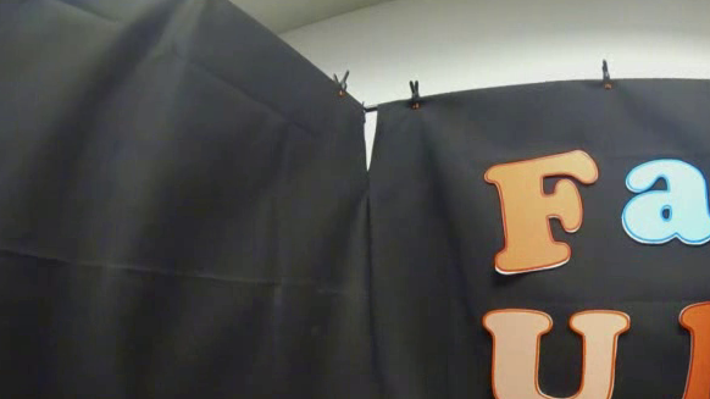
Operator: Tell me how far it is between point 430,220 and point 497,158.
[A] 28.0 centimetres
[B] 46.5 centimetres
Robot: A
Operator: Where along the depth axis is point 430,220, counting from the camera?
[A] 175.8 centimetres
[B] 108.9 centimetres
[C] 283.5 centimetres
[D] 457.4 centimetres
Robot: B
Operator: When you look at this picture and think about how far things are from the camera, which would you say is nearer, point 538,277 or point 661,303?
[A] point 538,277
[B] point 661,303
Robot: B
